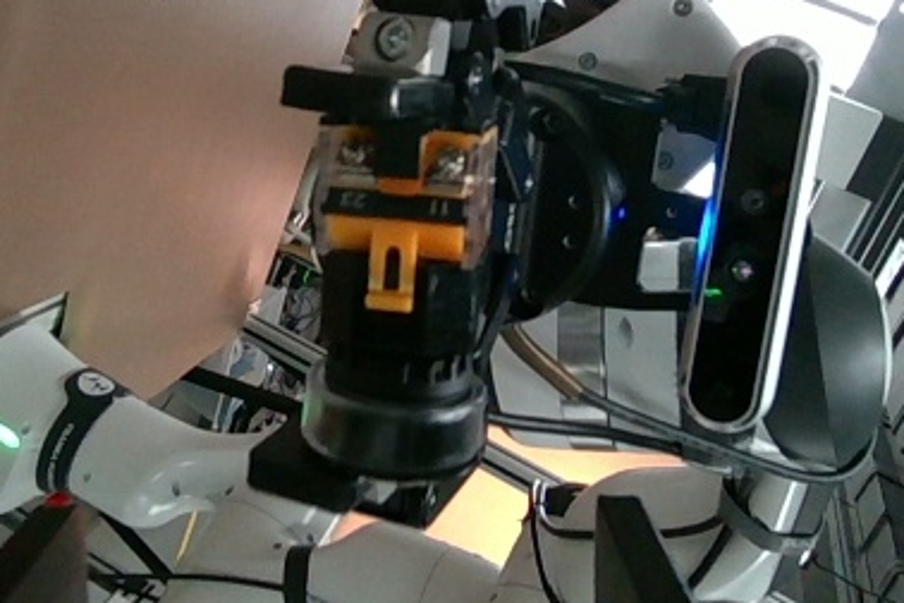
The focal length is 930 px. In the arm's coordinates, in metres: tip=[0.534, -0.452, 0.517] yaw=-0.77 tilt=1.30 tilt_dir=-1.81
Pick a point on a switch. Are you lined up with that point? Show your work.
Switch: at (405, 233)
Going straight down, the gripper lands: left of the picture
Error right in the picture ≈ 0.069 m
Error up in the picture ≈ -0.035 m
Picture right, in the arm's axes = (cos(yaw), sin(yaw)) = (cos(-0.77), sin(-0.77)) = (0.718, -0.696)
Picture up, in the arm's axes = (-sin(yaw), cos(yaw)) = (0.696, 0.718)
Move = error right * picture right + error up * picture up = 0.069 * (0.718, -0.696) + (-0.035) * (0.696, 0.718) = (0.025, -0.073) m
Target = tip + move = (0.534, -0.452) + (0.025, -0.073) = (0.559, -0.525) m
Distance to move = sqrt(0.025^2 + (-0.073)^2) = 0.077 m
Lined up (within 0.02 m)? 0.077 >= 0.02, so no
